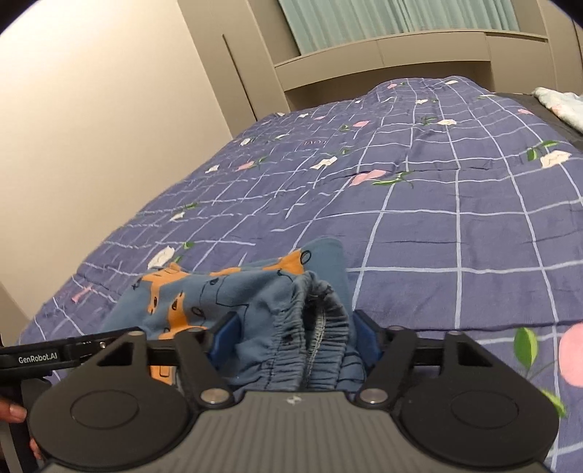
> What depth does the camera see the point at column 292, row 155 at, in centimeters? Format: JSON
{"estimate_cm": 52.9}
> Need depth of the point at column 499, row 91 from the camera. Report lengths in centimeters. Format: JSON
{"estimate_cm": 101.9}
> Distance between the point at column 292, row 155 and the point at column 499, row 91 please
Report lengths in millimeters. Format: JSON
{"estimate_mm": 1495}
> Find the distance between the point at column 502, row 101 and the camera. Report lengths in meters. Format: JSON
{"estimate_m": 0.372}
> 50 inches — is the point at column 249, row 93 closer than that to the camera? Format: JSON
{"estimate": false}
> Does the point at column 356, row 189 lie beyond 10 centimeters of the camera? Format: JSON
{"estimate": true}
